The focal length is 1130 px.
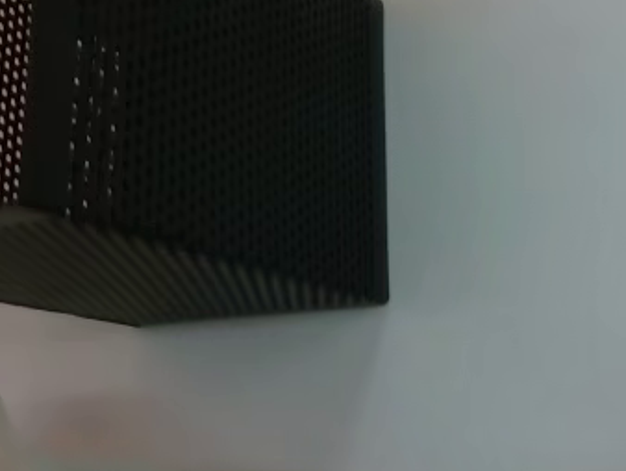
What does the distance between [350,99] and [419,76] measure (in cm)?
2.0

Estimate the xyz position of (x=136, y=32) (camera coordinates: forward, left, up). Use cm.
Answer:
(17.5, 2.8, 3.2)

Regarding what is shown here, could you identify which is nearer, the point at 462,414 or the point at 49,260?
the point at 49,260

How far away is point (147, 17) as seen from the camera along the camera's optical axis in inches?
6.99

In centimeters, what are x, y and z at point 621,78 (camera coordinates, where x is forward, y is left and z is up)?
(22.6, -6.1, 3.1)

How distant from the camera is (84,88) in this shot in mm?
163

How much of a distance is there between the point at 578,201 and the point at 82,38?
0.108 meters

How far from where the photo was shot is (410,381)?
23.7 centimetres

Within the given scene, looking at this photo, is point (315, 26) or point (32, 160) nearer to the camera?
point (32, 160)

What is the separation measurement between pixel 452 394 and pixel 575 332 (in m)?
0.028

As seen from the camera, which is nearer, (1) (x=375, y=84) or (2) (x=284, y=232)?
(2) (x=284, y=232)

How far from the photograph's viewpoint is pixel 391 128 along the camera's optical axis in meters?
0.250

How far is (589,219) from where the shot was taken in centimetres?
22.3

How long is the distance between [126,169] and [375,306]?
88 mm

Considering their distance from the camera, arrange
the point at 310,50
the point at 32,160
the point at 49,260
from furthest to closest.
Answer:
the point at 310,50, the point at 49,260, the point at 32,160

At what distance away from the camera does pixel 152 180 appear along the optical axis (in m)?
0.175

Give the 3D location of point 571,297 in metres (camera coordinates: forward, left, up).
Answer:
(0.222, -0.050, -0.012)

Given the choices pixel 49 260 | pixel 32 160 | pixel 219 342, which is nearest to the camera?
pixel 32 160

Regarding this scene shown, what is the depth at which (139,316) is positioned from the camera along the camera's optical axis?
255mm

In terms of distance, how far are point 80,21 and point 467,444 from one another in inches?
4.57

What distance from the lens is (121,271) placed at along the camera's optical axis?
7.82 inches

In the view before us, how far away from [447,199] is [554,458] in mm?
57

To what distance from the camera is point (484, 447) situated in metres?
0.225
